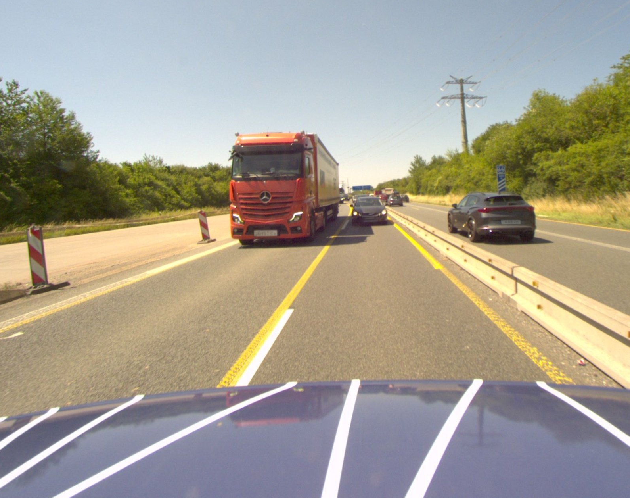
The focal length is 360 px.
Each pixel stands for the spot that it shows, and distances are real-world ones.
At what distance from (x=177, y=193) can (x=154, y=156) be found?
764 inches

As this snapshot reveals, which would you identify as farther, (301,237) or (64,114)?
(64,114)

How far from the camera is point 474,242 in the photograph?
36.9 feet

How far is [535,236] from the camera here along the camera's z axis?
7638mm

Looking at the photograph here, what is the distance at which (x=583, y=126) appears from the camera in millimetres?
20870

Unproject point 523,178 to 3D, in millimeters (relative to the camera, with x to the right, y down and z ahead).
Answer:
(17490, -5844, 27755)

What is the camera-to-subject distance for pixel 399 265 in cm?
845

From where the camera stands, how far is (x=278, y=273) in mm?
8182

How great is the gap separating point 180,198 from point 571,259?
5529 centimetres

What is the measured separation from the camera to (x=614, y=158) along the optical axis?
1619 centimetres

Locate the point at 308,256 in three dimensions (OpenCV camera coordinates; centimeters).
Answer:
(-11, 15, 1040)

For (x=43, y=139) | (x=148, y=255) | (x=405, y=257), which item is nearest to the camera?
(x=405, y=257)

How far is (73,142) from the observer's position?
38495mm

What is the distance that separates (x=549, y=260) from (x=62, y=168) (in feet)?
143

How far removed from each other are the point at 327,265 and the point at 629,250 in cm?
770

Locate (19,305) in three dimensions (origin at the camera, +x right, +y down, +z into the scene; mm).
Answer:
(-4909, 881, 6948)

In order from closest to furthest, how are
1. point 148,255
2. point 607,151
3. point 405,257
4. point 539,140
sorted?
1. point 405,257
2. point 148,255
3. point 607,151
4. point 539,140

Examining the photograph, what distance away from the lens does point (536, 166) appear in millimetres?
25455

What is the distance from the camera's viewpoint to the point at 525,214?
7726 millimetres

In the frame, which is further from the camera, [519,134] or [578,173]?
[519,134]

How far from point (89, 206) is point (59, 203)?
3195 mm

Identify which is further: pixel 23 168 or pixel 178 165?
pixel 178 165

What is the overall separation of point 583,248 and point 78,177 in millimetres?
46995
